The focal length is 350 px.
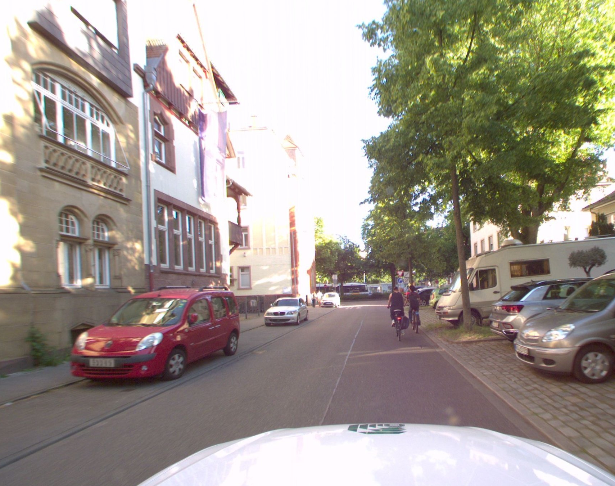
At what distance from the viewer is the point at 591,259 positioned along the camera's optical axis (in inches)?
418

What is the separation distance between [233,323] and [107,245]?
4.56 metres

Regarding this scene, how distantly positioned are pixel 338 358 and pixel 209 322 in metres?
3.19

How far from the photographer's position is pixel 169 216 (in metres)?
15.1

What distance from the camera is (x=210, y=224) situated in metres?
18.6

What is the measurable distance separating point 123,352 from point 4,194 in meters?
4.47

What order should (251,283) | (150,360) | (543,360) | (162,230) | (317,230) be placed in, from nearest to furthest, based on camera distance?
(543,360) < (150,360) < (162,230) < (251,283) < (317,230)

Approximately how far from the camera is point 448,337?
961 cm

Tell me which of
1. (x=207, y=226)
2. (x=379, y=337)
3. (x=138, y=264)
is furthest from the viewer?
(x=207, y=226)

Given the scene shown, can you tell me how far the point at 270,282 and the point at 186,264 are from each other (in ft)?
67.4

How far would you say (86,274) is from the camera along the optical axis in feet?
35.5

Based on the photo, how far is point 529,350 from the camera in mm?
4952

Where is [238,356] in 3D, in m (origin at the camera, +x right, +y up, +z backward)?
(-1.83, -3.06, -9.68)

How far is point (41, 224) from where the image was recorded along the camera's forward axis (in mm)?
9616

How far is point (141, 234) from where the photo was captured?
1305cm

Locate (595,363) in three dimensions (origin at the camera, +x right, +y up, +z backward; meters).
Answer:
(4.19, -1.70, -4.27)

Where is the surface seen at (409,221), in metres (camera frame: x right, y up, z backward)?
(7.06, 1.51, -23.50)

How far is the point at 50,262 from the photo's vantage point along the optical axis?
9695mm

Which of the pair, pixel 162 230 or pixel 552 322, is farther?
pixel 162 230

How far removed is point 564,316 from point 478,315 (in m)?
7.12

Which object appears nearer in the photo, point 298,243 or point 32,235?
point 32,235

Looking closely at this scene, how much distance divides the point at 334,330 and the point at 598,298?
10.5 m
